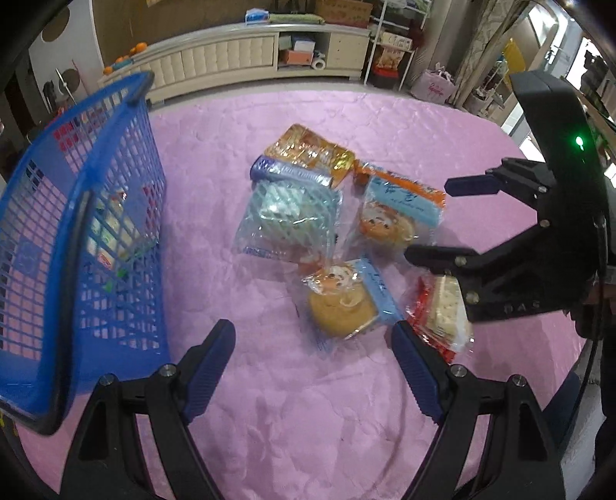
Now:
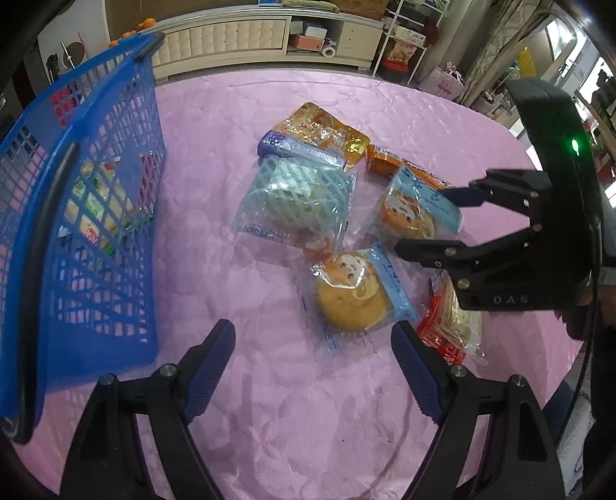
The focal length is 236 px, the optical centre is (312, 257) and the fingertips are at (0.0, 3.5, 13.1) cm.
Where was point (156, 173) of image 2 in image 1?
[159, 202]
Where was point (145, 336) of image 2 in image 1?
[158, 350]
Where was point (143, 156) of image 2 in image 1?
[145, 187]
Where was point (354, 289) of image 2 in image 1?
[341, 297]
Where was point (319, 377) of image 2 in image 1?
[316, 380]
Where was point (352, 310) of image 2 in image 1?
[340, 316]
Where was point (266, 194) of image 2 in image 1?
[259, 218]
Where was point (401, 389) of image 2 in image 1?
[396, 389]
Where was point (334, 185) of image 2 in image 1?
[320, 203]
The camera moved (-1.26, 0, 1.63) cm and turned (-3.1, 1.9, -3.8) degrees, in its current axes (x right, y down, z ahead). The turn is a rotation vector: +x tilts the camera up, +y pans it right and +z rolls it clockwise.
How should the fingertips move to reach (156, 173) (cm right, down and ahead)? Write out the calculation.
Same point in image 1: (159, 202)
Lens distortion: too large to triangulate
Depth by eye ≈ 16.4 cm
Right of the camera ≈ -13.6 cm
Down from the camera ≈ -7.4 cm
From the fingertips = (right, down, depth) - fingertips = (-13.6, -7.4, 16.4) - (0.0, 3.5, 13.1) = (-13.6, -10.9, 3.3) cm
Between the fingers? no
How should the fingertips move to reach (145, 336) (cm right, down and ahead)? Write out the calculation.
Same point in image 1: (158, 350)
Lens distortion: too large to triangulate
Depth by eye ≈ 11.5 cm
Right of the camera ≈ -10.5 cm
Down from the camera ≈ 5.0 cm
From the fingertips = (right, down, depth) - fingertips = (-10.5, 5.0, 11.5) - (0.0, 3.5, 13.1) = (-10.5, 1.5, -1.6) cm
Between the fingers? no
